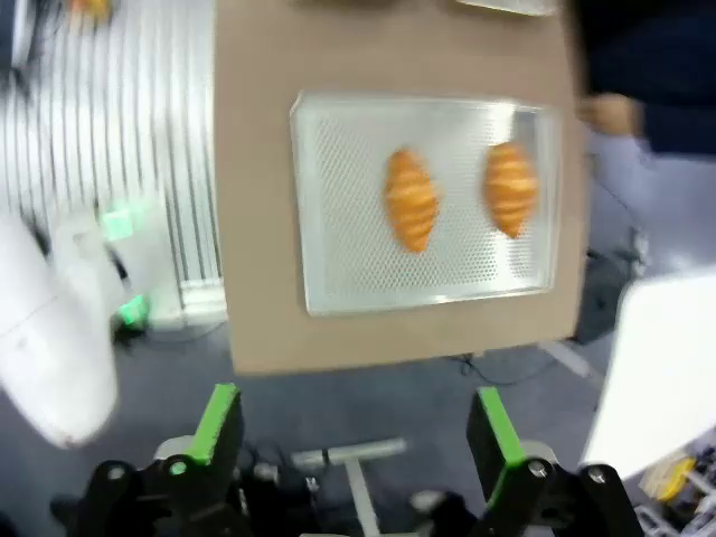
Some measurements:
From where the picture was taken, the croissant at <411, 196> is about 51.6 cm away.
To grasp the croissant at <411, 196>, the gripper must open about 6.9 cm.
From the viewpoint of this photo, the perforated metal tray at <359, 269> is 57.1 cm away.
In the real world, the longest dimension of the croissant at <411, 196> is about 14.0 cm.
